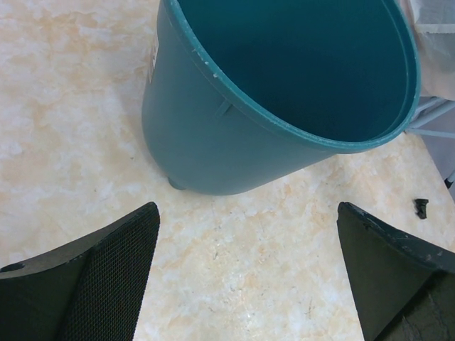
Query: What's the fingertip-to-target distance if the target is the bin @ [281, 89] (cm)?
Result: 31.7
